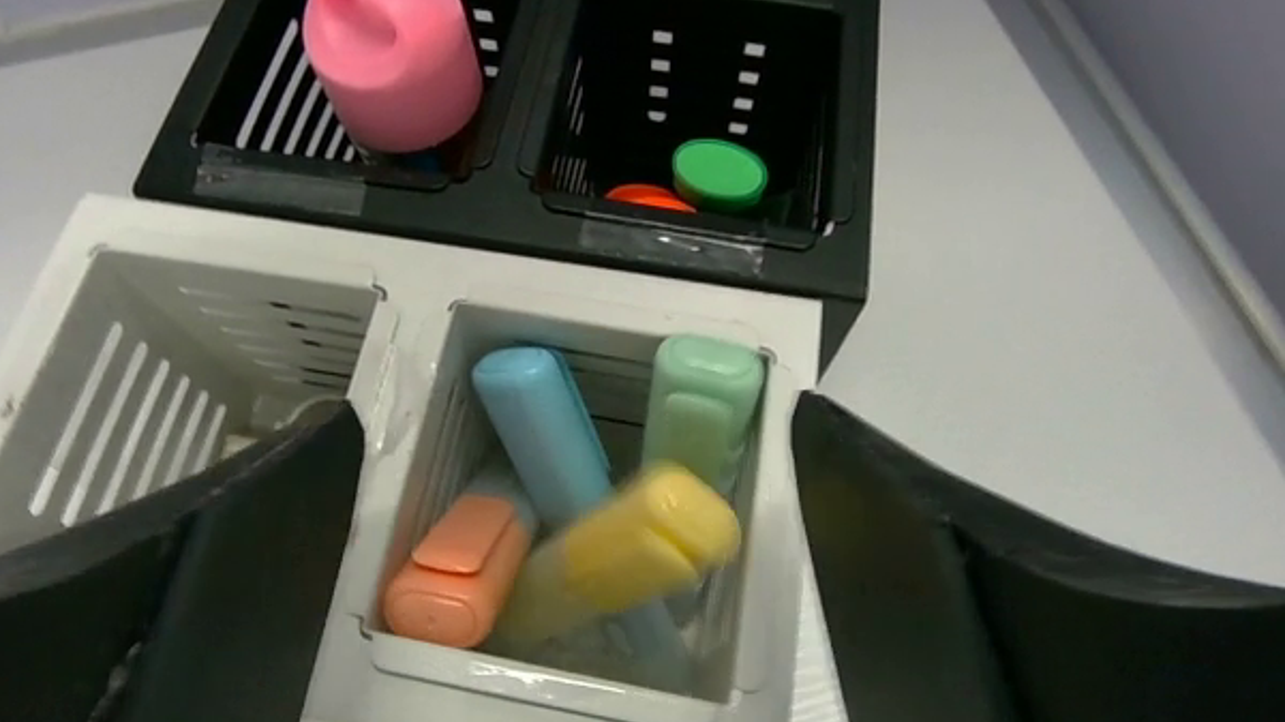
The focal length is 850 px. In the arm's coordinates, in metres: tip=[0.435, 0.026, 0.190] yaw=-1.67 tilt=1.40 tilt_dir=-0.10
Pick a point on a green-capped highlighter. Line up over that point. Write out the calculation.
Green-capped highlighter: at (707, 380)
Going straight down, the gripper lands at: (586, 505)
Offset right in the picture ≈ 0.028 m
Offset up in the picture ≈ 0.023 m
Picture right, in the arm's axes = (cos(yaw), sin(yaw)) = (cos(-1.67), sin(-1.67)) = (-0.099, -0.995)
Picture up, in the arm's axes = (-sin(yaw), cos(yaw)) = (0.995, -0.099)
Move = offset right × picture right + offset up × picture up = 0.028 × (-0.099, -0.995) + 0.023 × (0.995, -0.099) = (0.020, -0.030) m
New position = tip + move = (0.435, 0.026) + (0.020, -0.030) = (0.455, -0.004) m
Distance to move = √(0.020² + (-0.030)²) = 0.036 m
Lined up already (within 0.02 m)? 0.036 ≥ 0.02, so no
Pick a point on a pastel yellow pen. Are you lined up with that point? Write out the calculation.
Pastel yellow pen: at (645, 545)
Going straight down, the gripper lands at: (586, 505)
Offset right in the picture ≈ 0.012 m
Offset up in the picture ≈ -0.012 m
Picture right, in the arm's axes = (cos(yaw), sin(yaw)) = (cos(-1.67), sin(-1.67)) = (-0.099, -0.995)
Picture up, in the arm's axes = (-sin(yaw), cos(yaw)) = (0.995, -0.099)
Move = offset right × picture right + offset up × picture up = 0.012 × (-0.099, -0.995) + (-0.012) × (0.995, -0.099) = (-0.013, -0.011) m
New position = tip + move = (0.435, 0.026) + (-0.013, -0.011) = (0.422, 0.015) m
Distance to move = √((-0.013)² + (-0.011)²) = 0.017 m
Lined up (within 0.02 m)? 0.017 < 0.02, so yes
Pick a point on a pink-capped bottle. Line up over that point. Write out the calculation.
Pink-capped bottle: at (388, 35)
Going straight down, the gripper lands at: (586, 505)
Offset right in the picture ≈ -0.049 m
Offset up in the picture ≈ 0.110 m
Picture right, in the arm's axes = (cos(yaw), sin(yaw)) = (cos(-1.67), sin(-1.67)) = (-0.099, -0.995)
Picture up, in the arm's axes = (-sin(yaw), cos(yaw)) = (0.995, -0.099)
Move = offset right × picture right + offset up × picture up = -0.049 × (-0.099, -0.995) + 0.110 × (0.995, -0.099) = (0.114, 0.038) m
New position = tip + move = (0.435, 0.026) + (0.114, 0.038) = (0.549, 0.064) m
Distance to move = √(0.114² + 0.038²) = 0.120 m
Lined up already (within 0.02 m)? 0.120 ≥ 0.02, so no
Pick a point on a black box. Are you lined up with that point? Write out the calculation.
Black box: at (622, 56)
Going straight down, the gripper lands at: (586, 505)
Offset right in the picture ≈ 0.010 m
Offset up in the picture ≈ 0.148 m
Picture right, in the arm's axes = (cos(yaw), sin(yaw)) = (cos(-1.67), sin(-1.67)) = (-0.099, -0.995)
Picture up, in the arm's axes = (-sin(yaw), cos(yaw)) = (0.995, -0.099)
Move = offset right × picture right + offset up × picture up = 0.010 × (-0.099, -0.995) + 0.148 × (0.995, -0.099) = (0.146, -0.025) m
New position = tip + move = (0.435, 0.026) + (0.146, -0.025) = (0.581, 0.001) m
Distance to move = √(0.146² + (-0.025)²) = 0.148 m
Lined up (within 0.02 m)? 0.148 ≥ 0.02, so no
